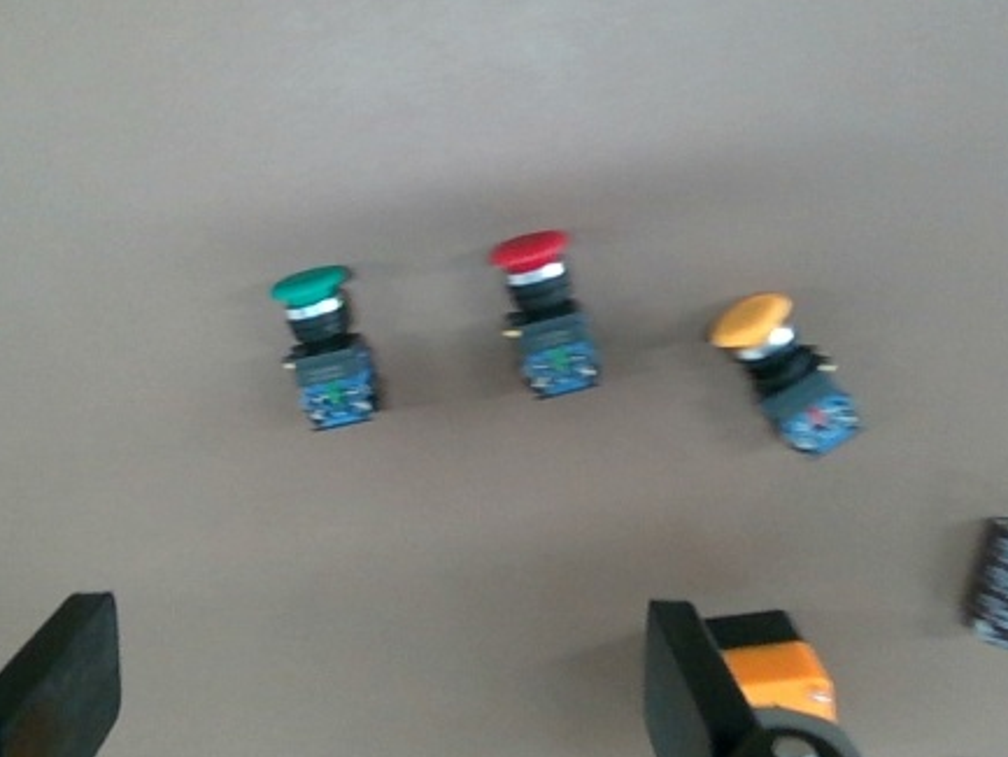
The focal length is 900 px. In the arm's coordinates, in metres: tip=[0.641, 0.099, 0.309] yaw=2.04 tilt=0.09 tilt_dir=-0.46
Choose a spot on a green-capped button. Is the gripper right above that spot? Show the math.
Green-capped button: pixel (313, 285)
Spot straight below the gripper: (466, 308)
Error right in the image ≈ -0.075 m
Error up in the image ≈ 0.016 m
Image right, in the arm's axes = (cos(yaw), sin(yaw)) = (cos(2.04), sin(2.04)) = (-0.452, 0.892)
Image up, in the arm's axes = (-sin(yaw), cos(yaw)) = (-0.892, -0.452)
Move = error right * image right + error up * image up = -0.075 * (-0.452, 0.892) + 0.016 * (-0.892, -0.452) = (0.020, -0.074) m
New position = tip + move = (0.641, 0.099) + (0.020, -0.074) = (0.661, 0.025) m
Length of the move = sqrt(0.020^2 + (-0.074)^2) = 0.077 m
Lined up (within 0.02 m)? 0.077 >= 0.02, so no
